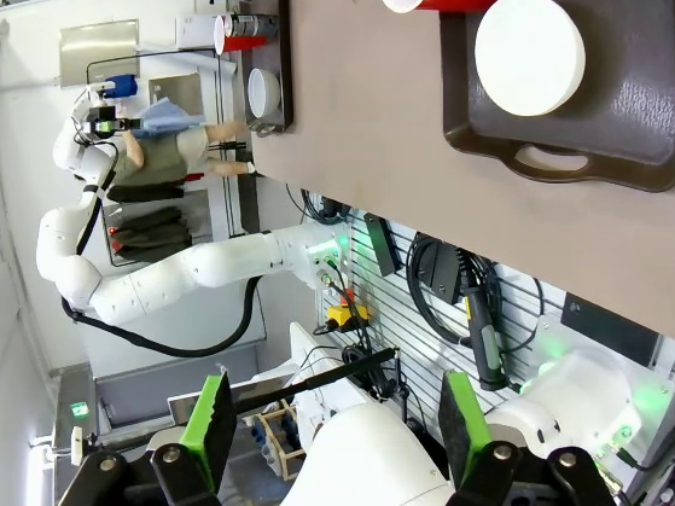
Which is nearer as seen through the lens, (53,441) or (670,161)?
(670,161)

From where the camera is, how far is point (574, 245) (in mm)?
387

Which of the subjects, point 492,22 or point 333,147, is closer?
point 492,22

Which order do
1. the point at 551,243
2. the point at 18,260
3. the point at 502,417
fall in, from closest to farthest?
the point at 551,243
the point at 502,417
the point at 18,260

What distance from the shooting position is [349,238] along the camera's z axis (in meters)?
1.095

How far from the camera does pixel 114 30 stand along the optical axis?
11.738ft

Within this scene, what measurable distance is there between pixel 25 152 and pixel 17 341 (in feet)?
6.077

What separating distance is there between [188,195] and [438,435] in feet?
12.479

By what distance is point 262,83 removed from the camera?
3.136 ft

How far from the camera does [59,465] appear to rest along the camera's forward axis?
8.800 feet

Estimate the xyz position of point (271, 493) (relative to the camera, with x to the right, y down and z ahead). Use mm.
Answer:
(-536, 1965, 3185)

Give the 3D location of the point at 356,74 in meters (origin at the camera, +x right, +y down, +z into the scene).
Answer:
(0.032, -0.289, 0.669)

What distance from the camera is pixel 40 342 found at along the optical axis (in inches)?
152.21

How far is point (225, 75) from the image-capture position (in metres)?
4.061

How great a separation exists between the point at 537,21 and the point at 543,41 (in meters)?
0.019

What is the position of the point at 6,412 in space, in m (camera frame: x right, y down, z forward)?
(-2.743, 1.306, 2.716)

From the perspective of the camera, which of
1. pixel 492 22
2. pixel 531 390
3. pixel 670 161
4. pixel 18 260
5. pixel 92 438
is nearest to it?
pixel 670 161

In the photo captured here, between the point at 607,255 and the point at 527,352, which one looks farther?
the point at 527,352

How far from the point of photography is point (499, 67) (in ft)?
1.159

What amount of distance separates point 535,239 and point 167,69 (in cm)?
429.5

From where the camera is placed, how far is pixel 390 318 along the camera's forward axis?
0.994m

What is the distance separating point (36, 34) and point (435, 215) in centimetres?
468.6

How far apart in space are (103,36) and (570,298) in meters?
4.576
